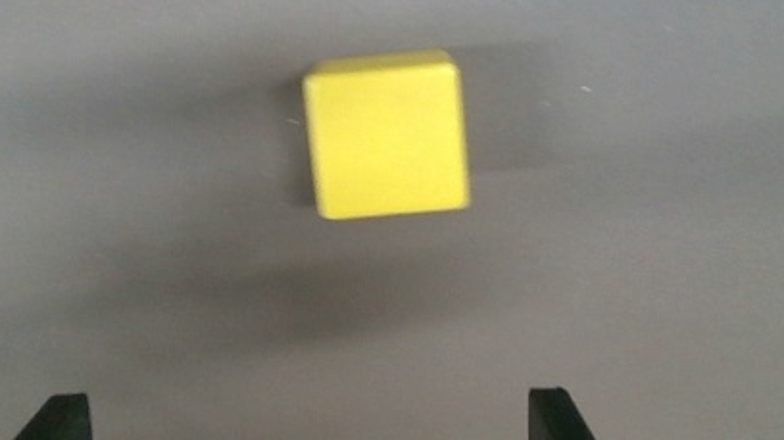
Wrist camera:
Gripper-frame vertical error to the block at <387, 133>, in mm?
up: 49
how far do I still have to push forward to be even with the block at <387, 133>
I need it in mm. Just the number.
103
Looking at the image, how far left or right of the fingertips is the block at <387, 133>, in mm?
right: 21
